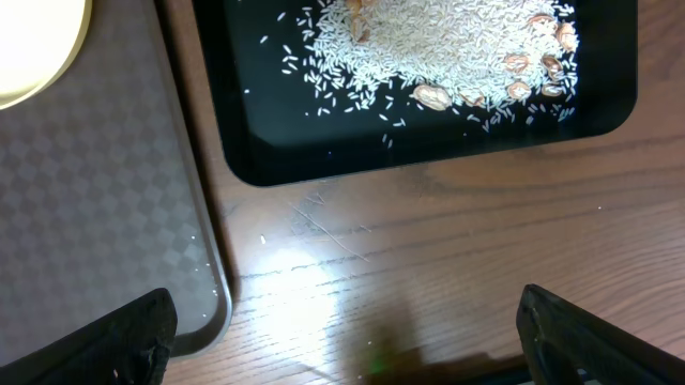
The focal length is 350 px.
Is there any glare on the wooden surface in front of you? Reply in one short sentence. Yes, a bright patch of light reflects off the wood near your gripper.
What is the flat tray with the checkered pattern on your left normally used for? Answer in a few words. Holding or carrying items
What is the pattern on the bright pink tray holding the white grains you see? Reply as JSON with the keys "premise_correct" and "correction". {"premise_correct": false, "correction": "The tray holding the white grains is black, not bright pink, and it looks plain."}
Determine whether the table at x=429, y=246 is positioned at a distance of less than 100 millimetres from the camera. no
